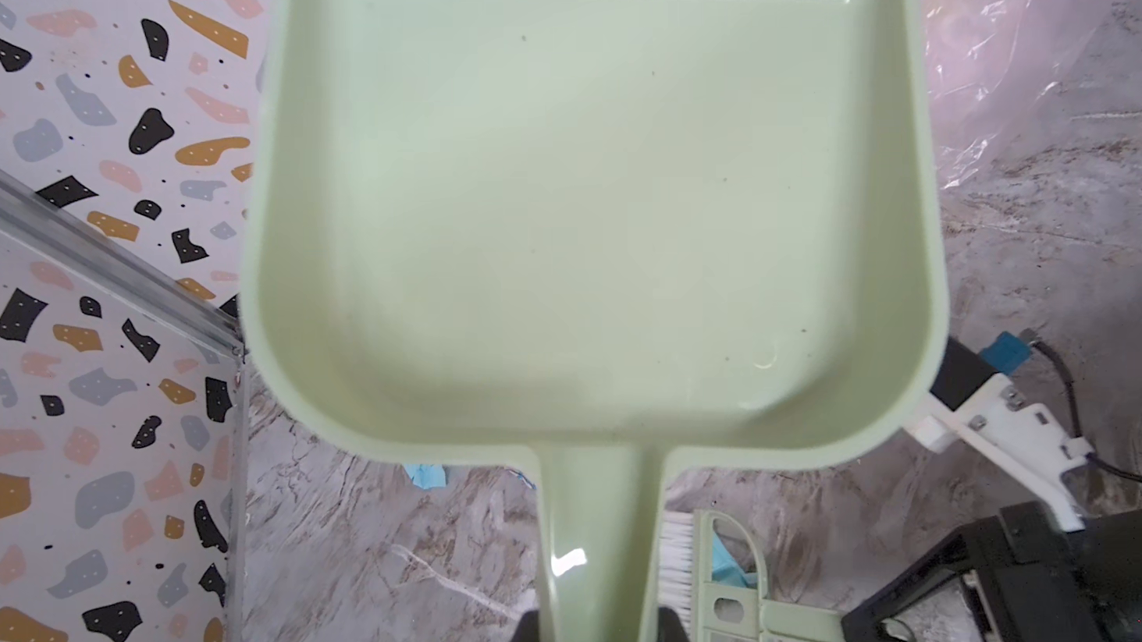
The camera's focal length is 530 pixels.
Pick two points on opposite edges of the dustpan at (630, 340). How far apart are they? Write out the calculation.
Real size: about 11.4 cm
Edge pixels: (245, 313), (941, 362)
Size in pixels = sqrt((941 - 245)^2 + (362 - 313)^2) = 698 px
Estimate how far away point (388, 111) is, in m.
0.114
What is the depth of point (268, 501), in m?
0.509
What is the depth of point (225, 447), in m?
0.614
